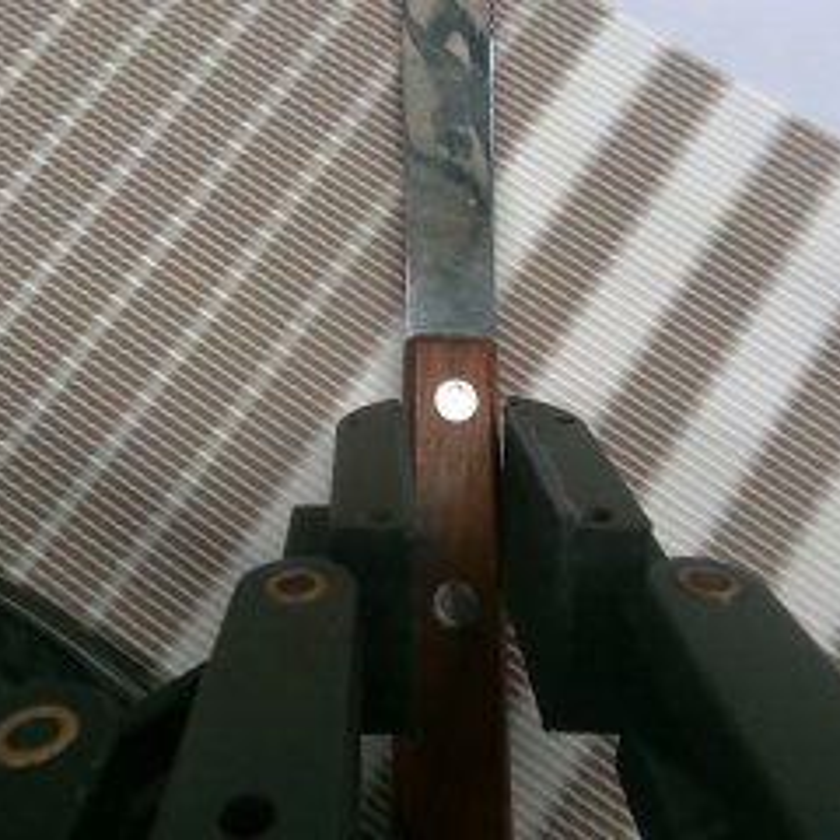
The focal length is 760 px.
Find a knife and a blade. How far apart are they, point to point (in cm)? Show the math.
Knife: at (453, 750), depth ≈ 8.4 cm
Blade: at (439, 127), depth ≈ 10.1 cm
Difference across the image ≈ 7.5 cm
Depth difference = 10.1 − 8.4 = 1.7 cm
Distance = √(difference across the image² + depth difference²) = √(7.5² + 1.7²) = 7.7 cm
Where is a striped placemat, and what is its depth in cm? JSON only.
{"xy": [22, 218], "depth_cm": 12.0}
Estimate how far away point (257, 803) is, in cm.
4.8
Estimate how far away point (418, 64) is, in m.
0.10
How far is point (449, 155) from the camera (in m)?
0.10
